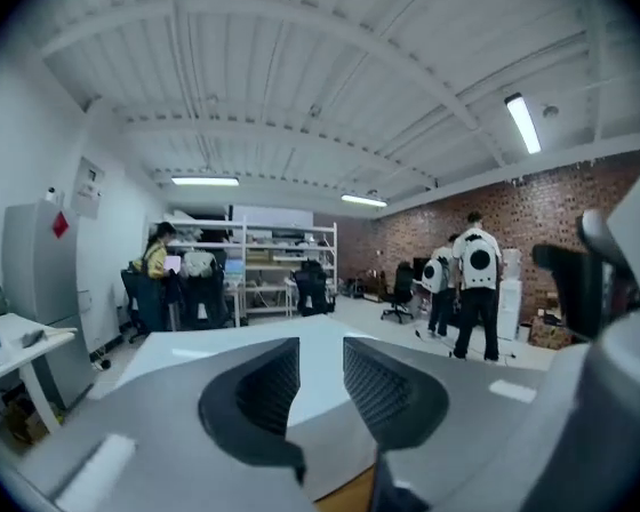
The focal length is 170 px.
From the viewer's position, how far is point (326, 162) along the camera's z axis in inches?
107.40

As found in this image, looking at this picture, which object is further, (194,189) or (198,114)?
(194,189)

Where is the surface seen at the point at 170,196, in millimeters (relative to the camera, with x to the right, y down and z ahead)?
(-2888, -1175, 2637)

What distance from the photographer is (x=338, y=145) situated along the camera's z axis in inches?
88.12

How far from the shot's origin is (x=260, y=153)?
2381 millimetres

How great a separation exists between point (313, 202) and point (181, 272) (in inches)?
117.25

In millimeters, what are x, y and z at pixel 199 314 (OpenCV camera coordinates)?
(-1177, 574, 1436)

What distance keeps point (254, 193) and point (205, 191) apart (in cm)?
98.0

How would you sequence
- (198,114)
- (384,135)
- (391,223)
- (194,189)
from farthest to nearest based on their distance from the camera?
1. (391,223)
2. (194,189)
3. (384,135)
4. (198,114)

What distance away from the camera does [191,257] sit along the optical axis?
140.7cm

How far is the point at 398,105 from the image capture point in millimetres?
1514

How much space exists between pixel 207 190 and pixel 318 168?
2.178 metres

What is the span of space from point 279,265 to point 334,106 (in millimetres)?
2525

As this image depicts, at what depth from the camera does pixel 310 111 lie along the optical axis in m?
1.673

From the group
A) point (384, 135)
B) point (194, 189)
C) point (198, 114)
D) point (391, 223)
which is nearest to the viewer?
point (198, 114)

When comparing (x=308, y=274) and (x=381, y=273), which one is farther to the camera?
(x=381, y=273)

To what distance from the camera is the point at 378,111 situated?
1.641 meters

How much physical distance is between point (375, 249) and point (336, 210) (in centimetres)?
141.8

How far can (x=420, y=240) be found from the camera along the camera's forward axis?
3.361 metres

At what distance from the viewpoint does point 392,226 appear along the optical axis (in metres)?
3.945

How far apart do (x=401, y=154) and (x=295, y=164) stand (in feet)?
5.826

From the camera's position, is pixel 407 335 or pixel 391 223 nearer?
pixel 407 335

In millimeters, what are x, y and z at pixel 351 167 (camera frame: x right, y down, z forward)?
(556, -1573, 2845)
